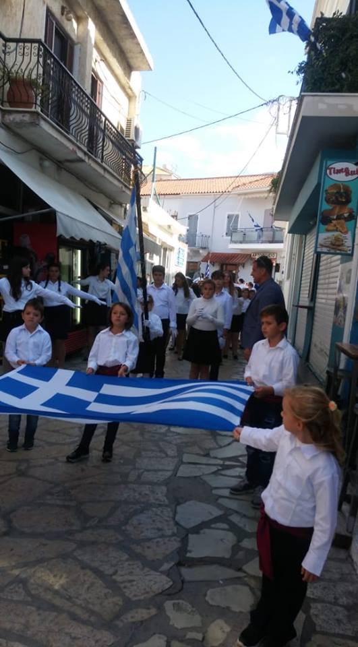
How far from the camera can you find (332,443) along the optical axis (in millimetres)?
2059

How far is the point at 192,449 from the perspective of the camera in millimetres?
5215

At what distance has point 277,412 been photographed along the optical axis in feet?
12.3

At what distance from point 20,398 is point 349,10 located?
25.9ft

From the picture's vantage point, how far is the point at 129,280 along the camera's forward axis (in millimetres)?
5457

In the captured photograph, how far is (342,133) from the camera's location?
6.56m

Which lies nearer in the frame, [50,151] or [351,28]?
[351,28]

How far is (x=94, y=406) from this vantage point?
3.34 metres

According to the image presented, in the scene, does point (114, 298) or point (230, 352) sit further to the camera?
point (230, 352)

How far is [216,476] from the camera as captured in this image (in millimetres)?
4477

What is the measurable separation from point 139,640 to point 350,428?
6.88 feet

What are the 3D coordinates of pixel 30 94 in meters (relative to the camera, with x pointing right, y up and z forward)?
(-2.62, 4.02, 8.33)

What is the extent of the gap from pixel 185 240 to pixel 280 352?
38562 mm

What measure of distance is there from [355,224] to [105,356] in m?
3.70

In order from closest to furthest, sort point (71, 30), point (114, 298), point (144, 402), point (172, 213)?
point (144, 402), point (114, 298), point (71, 30), point (172, 213)

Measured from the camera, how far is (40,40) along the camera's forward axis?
8.25 metres

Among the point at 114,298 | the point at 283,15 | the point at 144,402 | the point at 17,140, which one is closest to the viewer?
the point at 144,402

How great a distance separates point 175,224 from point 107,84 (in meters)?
14.1

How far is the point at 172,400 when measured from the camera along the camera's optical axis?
3.27 m

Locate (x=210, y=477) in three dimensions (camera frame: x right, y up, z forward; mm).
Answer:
(298, -1448, 4453)

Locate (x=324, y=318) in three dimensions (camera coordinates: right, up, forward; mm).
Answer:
(2574, 89, 8375)

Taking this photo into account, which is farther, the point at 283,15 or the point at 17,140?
the point at 17,140

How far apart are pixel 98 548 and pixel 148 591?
532 mm
